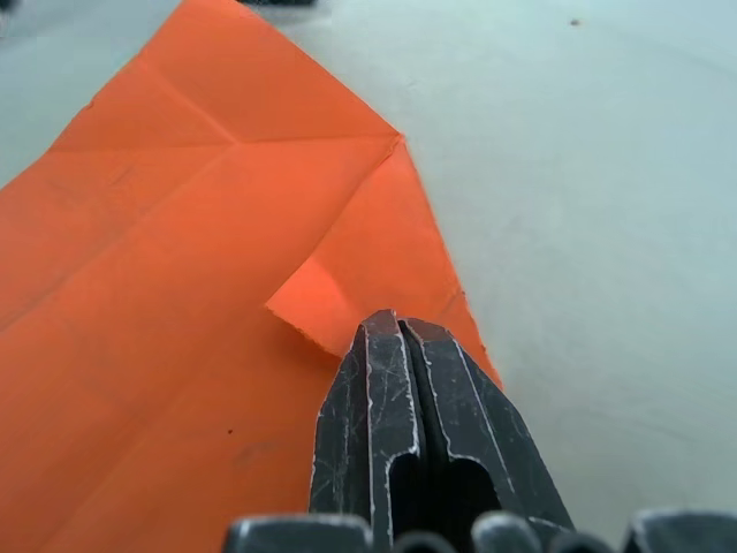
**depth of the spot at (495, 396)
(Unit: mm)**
67 mm.

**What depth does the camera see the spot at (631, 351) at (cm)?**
11.4 cm.

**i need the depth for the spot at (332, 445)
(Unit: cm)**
6.1 cm.

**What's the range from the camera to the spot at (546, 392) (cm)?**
10.9 cm.

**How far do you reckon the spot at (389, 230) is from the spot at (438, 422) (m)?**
0.071 m.

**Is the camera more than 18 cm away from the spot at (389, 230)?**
No.

